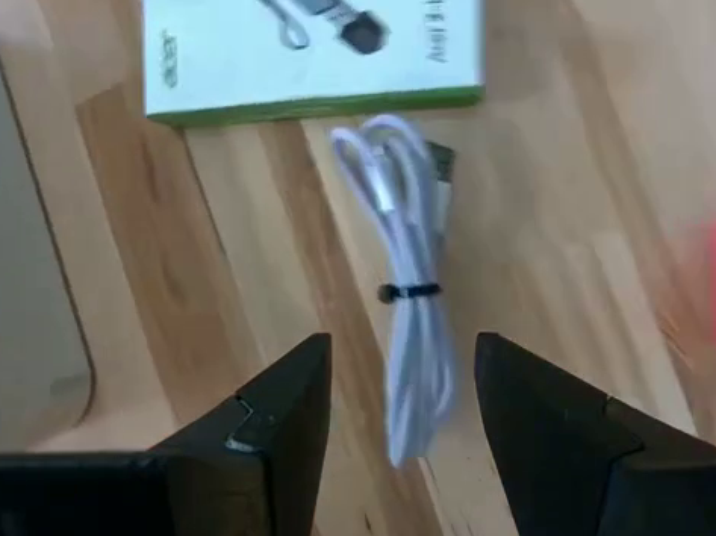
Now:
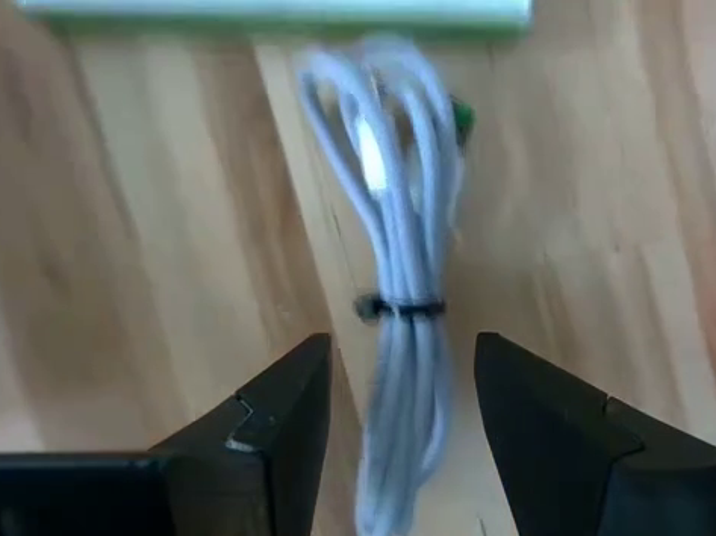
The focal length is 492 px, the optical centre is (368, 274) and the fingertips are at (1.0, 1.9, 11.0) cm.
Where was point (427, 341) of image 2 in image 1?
[427, 313]
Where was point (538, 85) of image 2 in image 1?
[502, 130]
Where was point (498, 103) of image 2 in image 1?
[473, 146]
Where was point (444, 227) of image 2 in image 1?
[432, 230]
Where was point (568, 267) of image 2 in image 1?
[537, 258]
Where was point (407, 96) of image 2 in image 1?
[397, 145]
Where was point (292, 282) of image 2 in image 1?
[336, 281]
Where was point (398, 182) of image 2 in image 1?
[398, 202]
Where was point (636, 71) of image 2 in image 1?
[572, 113]
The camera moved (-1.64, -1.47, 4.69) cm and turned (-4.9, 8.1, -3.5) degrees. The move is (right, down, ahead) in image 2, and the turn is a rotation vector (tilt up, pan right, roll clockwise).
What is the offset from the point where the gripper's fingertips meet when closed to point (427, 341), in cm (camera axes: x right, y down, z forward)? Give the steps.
Same point in image 1: (427, 313)
Lens distortion: small
With the camera's turn undone = (427, 313) rotated by (4.9, -8.1, 3.5) degrees = (356, 272)
Shift in x = 356 - 427 = -71 px
Pixels from centre = 356 - 368 = -12 px
Depth = (focal length * move right - pixels from centre * move ahead) / shift = (492 * (-1.64) - (-12) * 4.69) / (-71) = (-806.88 - (-56.28)) / (-71) = -750.6 / (-71) = 10.6 cm
Right of the camera = (x - centre x) * depth / focal length = (427 - 368) * 10.6 / 492 = 1.3 cm
Down from the camera = (y - centre y) * depth / focal length = (341 - 274) * 10.6 / 492 = 1.4 cm
From the fingertips = (right, down, depth) - fingertips = (1.3, 1.4, 10.6) - (1.0, 1.9, 11.0) = (0.3, -0.5, -0.4) cm
If I closed now, would that point be between the fingertips? yes
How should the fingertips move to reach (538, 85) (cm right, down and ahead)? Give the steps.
Same point in image 1: (502, 130)
Lens distortion: small
With the camera's turn undone = (502, 130) rotated by (4.9, -8.1, 3.5) degrees = (442, 94)
Shift in x = 442 - 538 = -96 px
Pixels from centre = 442 - 368 = 74 px
Depth = (focal length * move right - pixels from centre * move ahead) / shift = (492 * (-1.64) - 74 * 4.69) / (-96) = (-806.88 - 347.06) / (-96) = -1153.94 / (-96) = 12.0 cm
Right of the camera = (x - centre x) * depth / focal length = (538 - 368) * 12.0 / 492 = 4.1 cm
Down from the camera = (y - centre y) * depth / focal length = (85 - 274) * 12.0 / 492 = -4.6 cm
From the fingertips = (right, down, depth) - fingertips = (4.1, -4.6, 12.0) - (1.0, 1.9, 11.0) = (3.1, -6.5, 1.0) cm
If I closed now, would that point be between the fingertips? no
